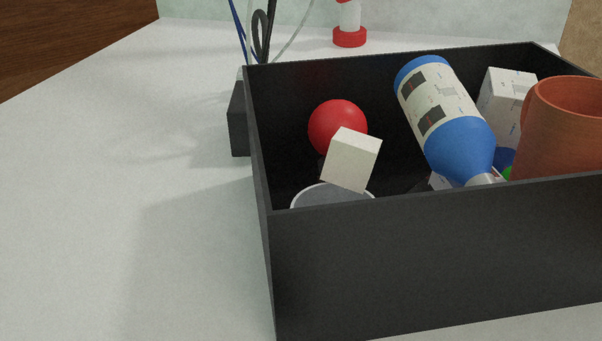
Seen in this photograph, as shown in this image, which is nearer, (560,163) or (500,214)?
(500,214)

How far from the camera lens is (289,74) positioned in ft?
1.92

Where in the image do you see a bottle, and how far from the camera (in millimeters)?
(446, 121), 450 millimeters

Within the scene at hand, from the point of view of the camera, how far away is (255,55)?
0.84 meters

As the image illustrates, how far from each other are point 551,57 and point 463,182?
269 millimetres

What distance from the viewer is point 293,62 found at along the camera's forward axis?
57.8cm

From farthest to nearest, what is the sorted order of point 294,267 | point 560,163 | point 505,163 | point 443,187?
point 505,163 → point 443,187 → point 560,163 → point 294,267

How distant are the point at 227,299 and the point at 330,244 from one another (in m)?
0.18

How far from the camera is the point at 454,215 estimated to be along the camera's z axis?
1.184 ft

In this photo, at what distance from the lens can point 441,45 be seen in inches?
43.85

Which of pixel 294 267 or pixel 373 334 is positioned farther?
pixel 373 334

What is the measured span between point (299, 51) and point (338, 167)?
721 millimetres

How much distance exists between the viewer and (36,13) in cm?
275.8

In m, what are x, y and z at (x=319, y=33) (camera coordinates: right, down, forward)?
(0.050, -0.368, 1.212)

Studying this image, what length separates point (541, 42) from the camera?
111.1 cm

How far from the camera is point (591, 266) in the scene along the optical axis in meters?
0.43

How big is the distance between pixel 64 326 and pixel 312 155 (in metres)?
0.37

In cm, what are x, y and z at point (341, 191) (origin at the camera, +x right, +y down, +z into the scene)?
(4.1, 2.2, 46.7)

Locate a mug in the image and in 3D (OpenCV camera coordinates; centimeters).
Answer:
(560,129), at (23.2, -3.6, 40.4)
